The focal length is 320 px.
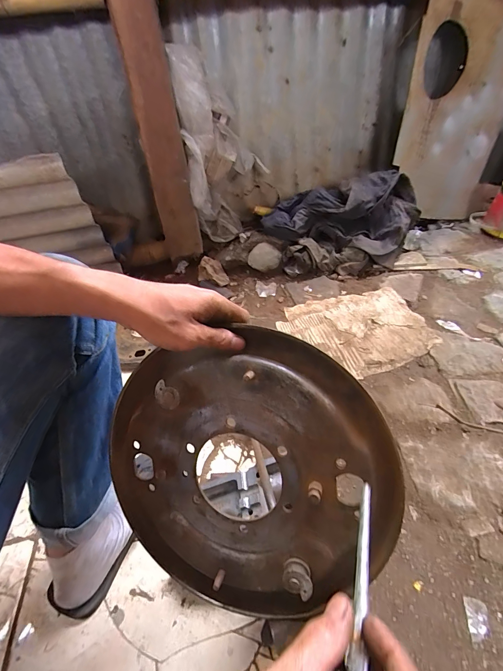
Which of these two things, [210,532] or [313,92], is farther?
[313,92]

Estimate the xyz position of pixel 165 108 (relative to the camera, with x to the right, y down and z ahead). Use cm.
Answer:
(-22.8, -60.0, 86.1)

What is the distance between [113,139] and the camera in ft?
3.128

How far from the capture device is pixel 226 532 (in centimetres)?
34.3

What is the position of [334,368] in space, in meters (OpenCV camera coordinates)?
(0.076, 0.030, 0.297)

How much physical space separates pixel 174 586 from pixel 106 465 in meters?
0.226

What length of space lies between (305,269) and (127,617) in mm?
920

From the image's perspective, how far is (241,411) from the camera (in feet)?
1.051

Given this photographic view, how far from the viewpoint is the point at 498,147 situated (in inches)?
48.55

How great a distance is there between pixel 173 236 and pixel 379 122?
0.761 metres

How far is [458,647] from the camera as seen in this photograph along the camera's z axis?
15.63 inches

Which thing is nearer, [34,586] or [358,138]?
[34,586]

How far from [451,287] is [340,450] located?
33.36 inches

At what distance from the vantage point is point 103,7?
2.413 feet

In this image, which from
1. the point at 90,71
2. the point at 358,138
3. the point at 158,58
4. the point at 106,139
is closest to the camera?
the point at 158,58

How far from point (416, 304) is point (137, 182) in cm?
91.3

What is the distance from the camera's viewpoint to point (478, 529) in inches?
19.13

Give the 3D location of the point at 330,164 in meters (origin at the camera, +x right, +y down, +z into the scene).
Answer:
(0.271, -0.587, 1.114)

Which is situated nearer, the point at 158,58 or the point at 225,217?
the point at 158,58

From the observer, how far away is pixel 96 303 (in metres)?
0.263

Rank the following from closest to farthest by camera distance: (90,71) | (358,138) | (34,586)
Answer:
(34,586)
(90,71)
(358,138)

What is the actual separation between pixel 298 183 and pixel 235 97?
337mm

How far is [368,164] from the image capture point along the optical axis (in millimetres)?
1108
